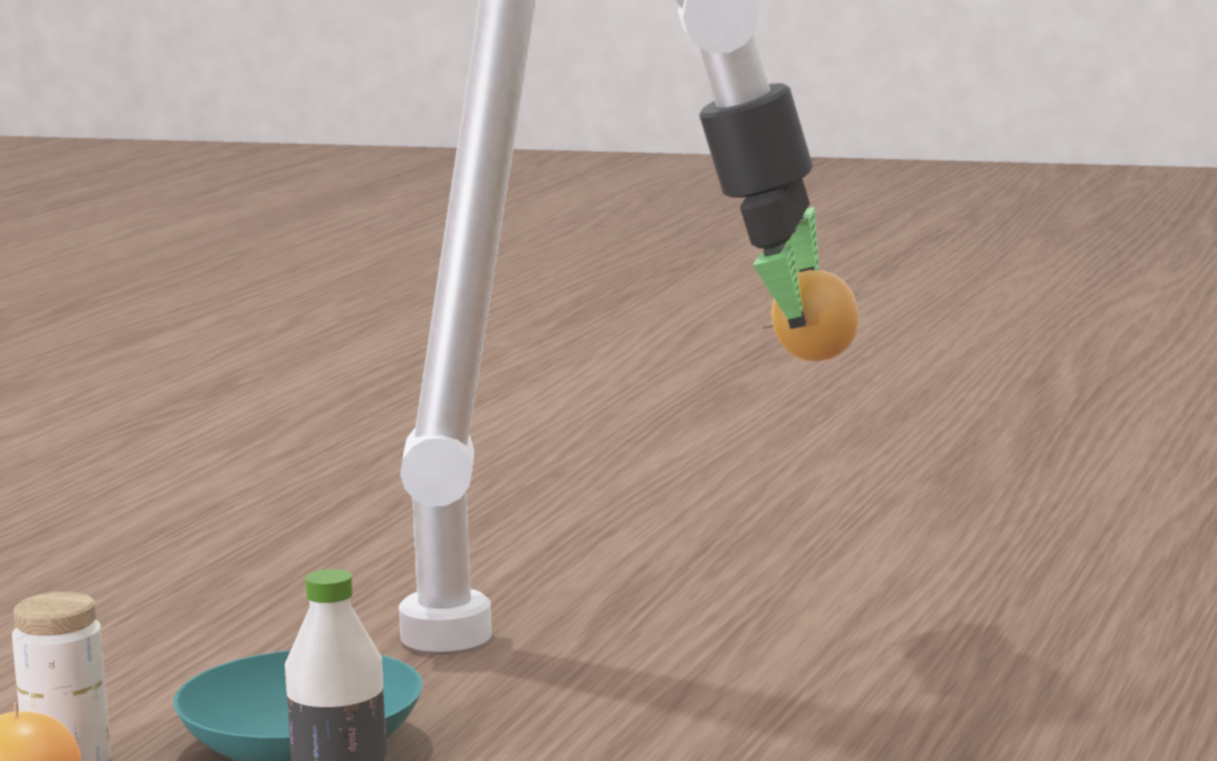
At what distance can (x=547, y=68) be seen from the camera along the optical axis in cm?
479.8

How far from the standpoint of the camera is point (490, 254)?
189.6 centimetres

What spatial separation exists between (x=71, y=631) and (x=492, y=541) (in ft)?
2.025

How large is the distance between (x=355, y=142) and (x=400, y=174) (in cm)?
46.3

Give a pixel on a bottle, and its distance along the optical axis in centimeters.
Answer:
[335, 679], 152.5 centimeters

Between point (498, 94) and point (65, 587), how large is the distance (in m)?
0.646

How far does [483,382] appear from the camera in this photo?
2.878 metres

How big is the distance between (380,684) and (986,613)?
65.3 cm

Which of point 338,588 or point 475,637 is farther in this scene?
point 475,637

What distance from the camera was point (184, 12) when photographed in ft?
16.673

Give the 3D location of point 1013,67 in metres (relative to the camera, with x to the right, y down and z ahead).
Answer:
(0.752, -0.582, 4.444)

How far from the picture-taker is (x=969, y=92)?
4486 mm

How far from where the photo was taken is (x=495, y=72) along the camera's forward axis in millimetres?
1855

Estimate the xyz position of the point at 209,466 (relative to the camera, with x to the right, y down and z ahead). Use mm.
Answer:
(-424, 91, 2542)

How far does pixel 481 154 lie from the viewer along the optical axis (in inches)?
73.61

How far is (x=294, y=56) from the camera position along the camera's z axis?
5007mm

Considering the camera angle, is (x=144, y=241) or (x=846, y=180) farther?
(x=846, y=180)

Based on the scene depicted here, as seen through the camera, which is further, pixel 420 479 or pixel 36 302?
pixel 36 302
